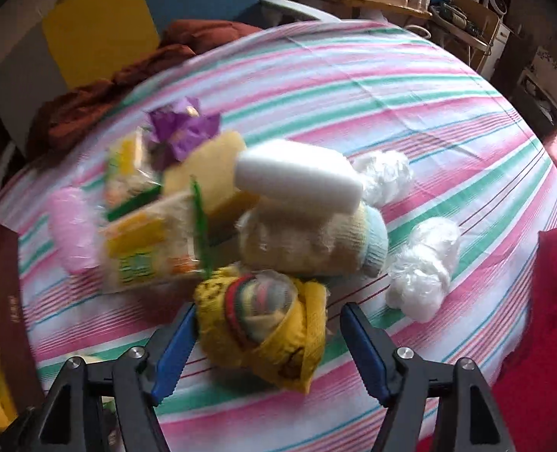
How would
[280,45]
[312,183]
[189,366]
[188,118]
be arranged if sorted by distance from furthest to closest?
[280,45], [188,118], [189,366], [312,183]

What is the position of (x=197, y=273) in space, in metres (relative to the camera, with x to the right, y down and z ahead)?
(-0.044, 0.025, 0.121)

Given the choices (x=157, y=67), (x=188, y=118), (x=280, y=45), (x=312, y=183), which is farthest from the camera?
(x=280, y=45)

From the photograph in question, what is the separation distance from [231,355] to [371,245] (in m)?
0.087

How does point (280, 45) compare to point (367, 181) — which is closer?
point (367, 181)

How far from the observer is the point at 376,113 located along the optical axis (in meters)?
0.219

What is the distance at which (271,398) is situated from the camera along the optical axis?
0.116 m

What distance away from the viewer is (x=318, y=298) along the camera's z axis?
0.107 meters

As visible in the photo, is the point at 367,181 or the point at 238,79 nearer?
the point at 367,181

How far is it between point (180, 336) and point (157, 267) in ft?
0.178

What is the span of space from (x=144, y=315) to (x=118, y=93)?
31.4cm

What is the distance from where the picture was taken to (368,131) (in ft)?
0.679

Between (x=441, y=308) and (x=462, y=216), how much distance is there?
0.087 meters

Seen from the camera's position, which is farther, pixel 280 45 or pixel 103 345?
pixel 280 45

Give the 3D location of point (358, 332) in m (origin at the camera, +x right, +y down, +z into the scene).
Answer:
(0.034, 0.044, 0.088)

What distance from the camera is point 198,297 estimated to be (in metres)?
0.105

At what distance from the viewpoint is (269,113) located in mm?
224

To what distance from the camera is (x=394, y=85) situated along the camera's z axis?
0.806 feet

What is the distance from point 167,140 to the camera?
0.574ft

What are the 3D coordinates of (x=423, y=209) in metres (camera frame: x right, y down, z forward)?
(0.119, -0.015, 0.167)

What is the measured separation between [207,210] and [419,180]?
0.176 metres

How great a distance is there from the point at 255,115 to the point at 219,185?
12.1cm

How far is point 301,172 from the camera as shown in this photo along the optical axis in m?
0.099
